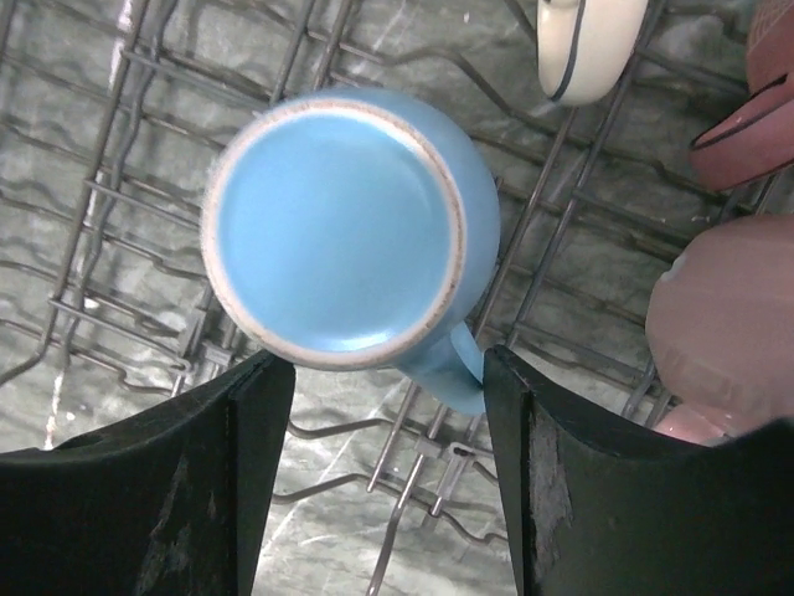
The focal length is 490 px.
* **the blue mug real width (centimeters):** 6
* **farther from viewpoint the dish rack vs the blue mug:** dish rack
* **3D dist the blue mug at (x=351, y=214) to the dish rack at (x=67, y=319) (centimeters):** 21
